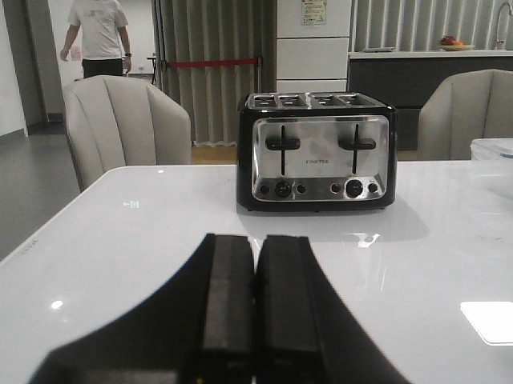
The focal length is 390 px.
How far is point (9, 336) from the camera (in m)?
0.39
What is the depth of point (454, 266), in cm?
50.0
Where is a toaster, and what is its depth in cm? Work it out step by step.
Pixel: (317, 152)
Edge pixels: (237, 151), (396, 151)
Span in pixels = 396 − 237 = 159 px
True span ≈ 25.5 cm
Depth = focal length × true span ÷ span in pixels = 390 × 25.5 ÷ 159 = 62.5 cm
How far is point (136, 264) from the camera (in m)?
0.52
